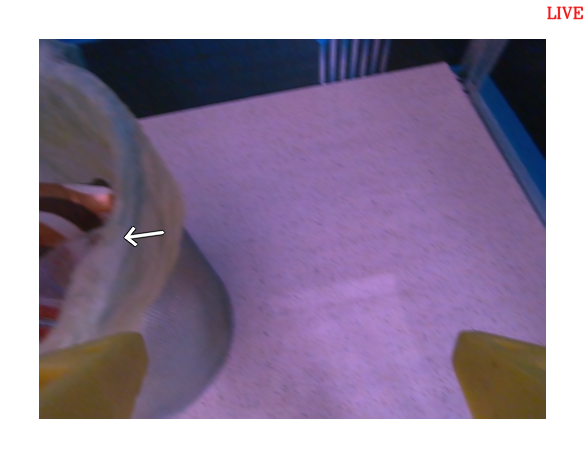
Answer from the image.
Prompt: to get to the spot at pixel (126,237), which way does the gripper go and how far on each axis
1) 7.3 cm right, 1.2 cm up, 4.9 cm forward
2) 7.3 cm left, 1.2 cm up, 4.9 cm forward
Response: 2)

